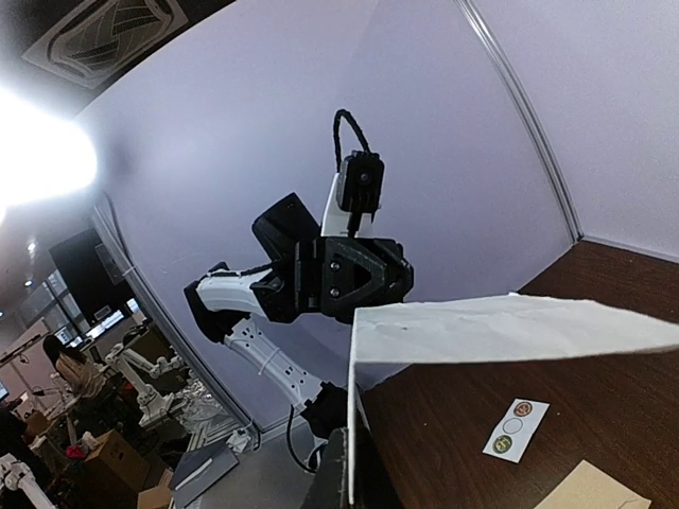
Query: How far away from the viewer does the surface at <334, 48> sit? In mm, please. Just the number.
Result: 711
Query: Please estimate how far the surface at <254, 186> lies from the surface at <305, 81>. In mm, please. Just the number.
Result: 254
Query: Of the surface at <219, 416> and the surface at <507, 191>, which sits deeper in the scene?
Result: surface at <219, 416>
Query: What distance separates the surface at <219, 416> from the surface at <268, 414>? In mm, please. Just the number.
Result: 235
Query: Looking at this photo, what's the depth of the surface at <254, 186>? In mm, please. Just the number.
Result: 738
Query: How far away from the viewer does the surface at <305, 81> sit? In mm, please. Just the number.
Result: 715
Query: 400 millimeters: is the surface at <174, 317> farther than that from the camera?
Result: yep
